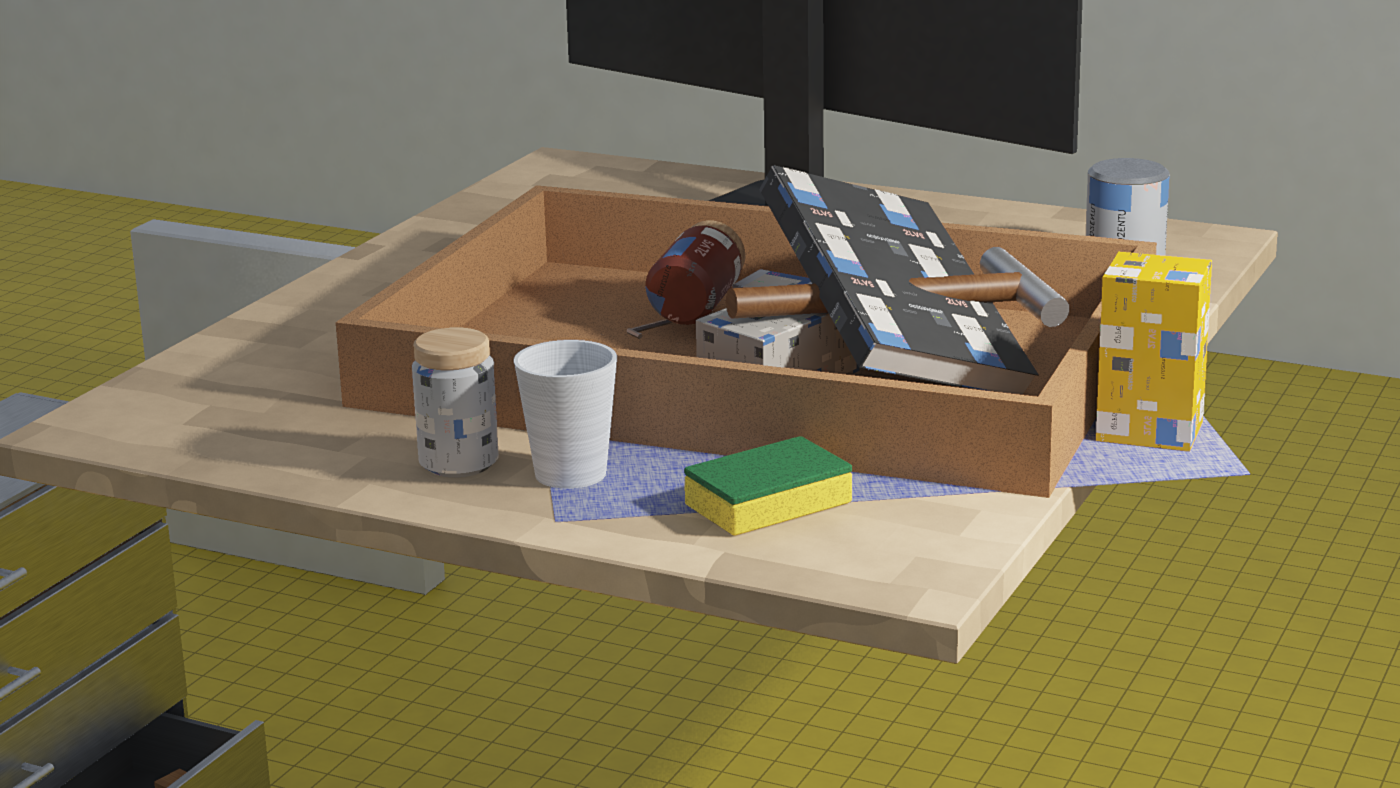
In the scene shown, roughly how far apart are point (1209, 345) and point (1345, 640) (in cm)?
120.2

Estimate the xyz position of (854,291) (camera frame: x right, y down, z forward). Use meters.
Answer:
(0.124, -0.083, 1.968)

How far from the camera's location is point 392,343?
6.555 ft

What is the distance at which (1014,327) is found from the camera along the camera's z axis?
2.169 metres

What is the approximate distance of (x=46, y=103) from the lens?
585.8 centimetres

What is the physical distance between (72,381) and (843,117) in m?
1.605

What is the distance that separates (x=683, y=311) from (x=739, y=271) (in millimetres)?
78

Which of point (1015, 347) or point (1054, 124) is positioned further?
point (1054, 124)

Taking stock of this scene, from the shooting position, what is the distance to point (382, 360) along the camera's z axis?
2.008 m

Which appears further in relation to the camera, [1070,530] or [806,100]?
[1070,530]

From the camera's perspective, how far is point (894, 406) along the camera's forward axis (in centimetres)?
185.5

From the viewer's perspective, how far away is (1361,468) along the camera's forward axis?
4.203m

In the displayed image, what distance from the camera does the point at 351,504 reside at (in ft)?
6.084

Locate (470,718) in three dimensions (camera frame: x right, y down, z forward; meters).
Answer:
(-0.326, 0.460, 3.466)

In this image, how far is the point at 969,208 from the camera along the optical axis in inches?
98.56

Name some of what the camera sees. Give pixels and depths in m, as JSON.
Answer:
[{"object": "jar", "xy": [695, 272], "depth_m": 2.120}, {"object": "hammer", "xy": [972, 288], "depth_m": 2.045}]

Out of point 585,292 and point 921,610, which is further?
point 585,292

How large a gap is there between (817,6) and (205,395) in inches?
28.08
